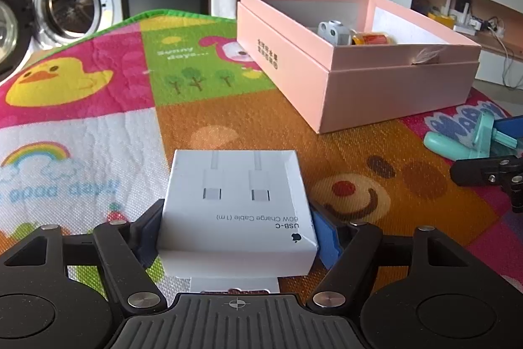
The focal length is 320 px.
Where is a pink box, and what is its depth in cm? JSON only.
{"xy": [352, 85], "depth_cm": 20.9}
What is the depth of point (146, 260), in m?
0.106
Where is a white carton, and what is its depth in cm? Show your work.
Location: (236, 222)
Edge pixels: (161, 220), (311, 221)
Apparent span = sqrt((311 - 161)^2 + (221 - 220)^2) = 150 px
Actual span: about 6.3 cm
Distance = focal length * actual span / apparent span = 320 * 6.3 / 150 = 13.4 cm
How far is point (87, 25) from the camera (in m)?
1.302
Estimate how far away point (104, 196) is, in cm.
17.3
